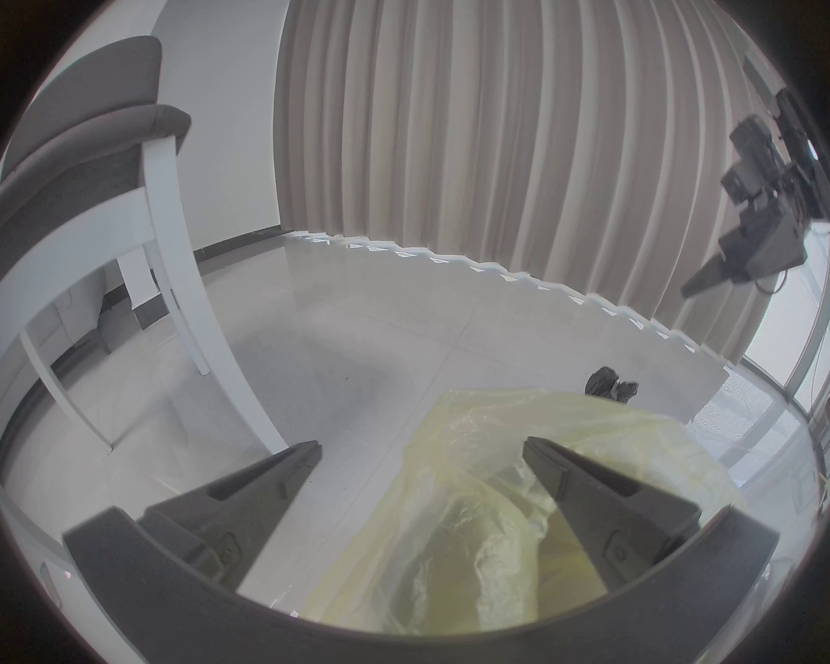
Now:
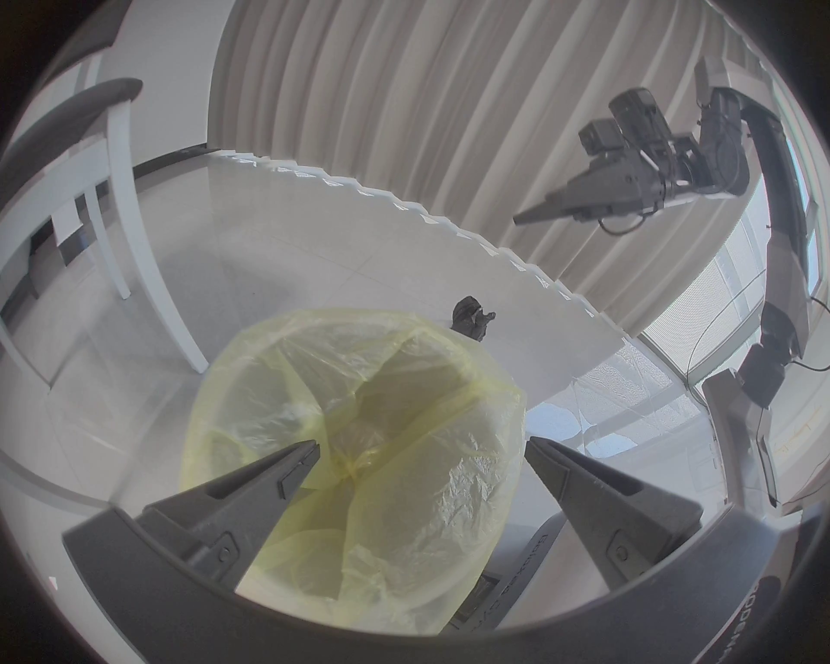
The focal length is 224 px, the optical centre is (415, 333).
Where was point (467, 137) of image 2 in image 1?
[532, 187]
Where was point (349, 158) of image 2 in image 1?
[418, 229]
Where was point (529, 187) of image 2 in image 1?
[605, 225]
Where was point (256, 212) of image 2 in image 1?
[337, 289]
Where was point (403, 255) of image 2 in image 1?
[497, 321]
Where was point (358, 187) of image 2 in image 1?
[430, 255]
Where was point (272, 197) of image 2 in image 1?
[351, 273]
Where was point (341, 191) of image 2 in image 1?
[415, 261]
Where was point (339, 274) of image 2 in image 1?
[437, 351]
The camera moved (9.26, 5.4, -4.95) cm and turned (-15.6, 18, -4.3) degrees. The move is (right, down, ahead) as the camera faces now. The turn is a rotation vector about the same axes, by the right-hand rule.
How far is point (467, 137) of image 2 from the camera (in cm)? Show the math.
In image 1: (532, 187)
Lens distortion: too large to triangulate
Depth ~ 81.1 cm
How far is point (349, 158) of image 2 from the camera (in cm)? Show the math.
In image 1: (418, 229)
Lens distortion: too large to triangulate
Depth ~ 103.0 cm
